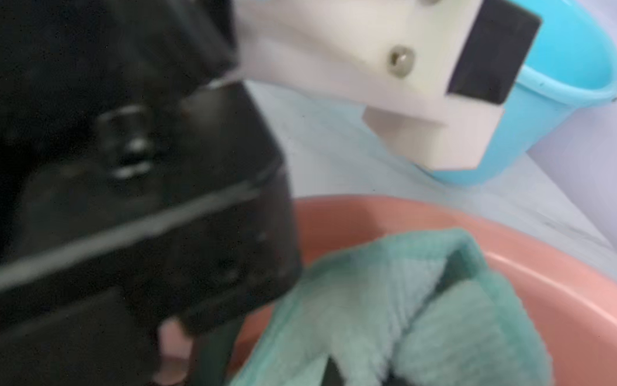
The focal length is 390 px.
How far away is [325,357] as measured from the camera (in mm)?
86

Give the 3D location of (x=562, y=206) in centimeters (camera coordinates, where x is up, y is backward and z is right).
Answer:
(-1.8, -49.7, 34.3)

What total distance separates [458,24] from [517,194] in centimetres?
46.5

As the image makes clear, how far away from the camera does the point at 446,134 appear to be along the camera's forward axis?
0.101 meters

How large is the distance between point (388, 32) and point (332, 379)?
0.070 m

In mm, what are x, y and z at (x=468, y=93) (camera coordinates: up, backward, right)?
(25, -97, 42)

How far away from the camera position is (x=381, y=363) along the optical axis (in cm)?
8.0

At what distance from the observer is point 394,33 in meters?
0.088

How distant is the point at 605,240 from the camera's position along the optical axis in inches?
19.18

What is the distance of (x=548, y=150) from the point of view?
0.522 metres

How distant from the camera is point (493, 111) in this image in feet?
0.343

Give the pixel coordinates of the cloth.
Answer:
(469, 345)

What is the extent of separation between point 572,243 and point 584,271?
0.408 metres

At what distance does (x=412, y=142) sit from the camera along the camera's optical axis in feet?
0.347
